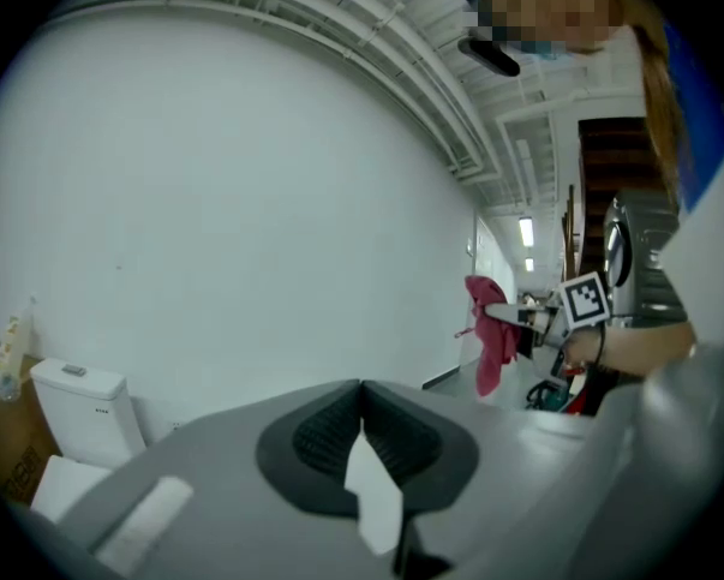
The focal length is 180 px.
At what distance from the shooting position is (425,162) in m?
1.39

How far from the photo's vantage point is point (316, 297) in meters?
0.82

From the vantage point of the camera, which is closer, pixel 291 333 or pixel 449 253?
pixel 291 333

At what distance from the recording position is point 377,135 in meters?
1.02

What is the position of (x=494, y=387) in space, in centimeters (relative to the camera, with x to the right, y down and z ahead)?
(22.4, 16.5, 24.7)

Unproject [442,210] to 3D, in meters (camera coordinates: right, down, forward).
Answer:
(0.763, -0.751, 1.561)

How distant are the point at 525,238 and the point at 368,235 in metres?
3.56

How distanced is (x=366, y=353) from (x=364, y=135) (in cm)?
137.2

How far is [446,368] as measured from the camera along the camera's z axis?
5.836 ft

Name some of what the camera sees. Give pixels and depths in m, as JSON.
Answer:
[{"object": "cloth", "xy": [490, 348], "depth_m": 0.264}]

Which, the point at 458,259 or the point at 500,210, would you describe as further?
the point at 500,210

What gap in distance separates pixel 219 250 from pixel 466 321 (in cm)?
241.2

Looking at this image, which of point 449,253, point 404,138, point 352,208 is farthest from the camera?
point 449,253

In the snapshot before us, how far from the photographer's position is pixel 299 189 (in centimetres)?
73.8

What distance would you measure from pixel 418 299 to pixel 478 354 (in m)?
2.23

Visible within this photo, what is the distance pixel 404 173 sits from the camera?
1.20 metres

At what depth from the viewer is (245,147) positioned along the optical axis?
0.56 meters

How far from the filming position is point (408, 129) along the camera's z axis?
4.081 ft
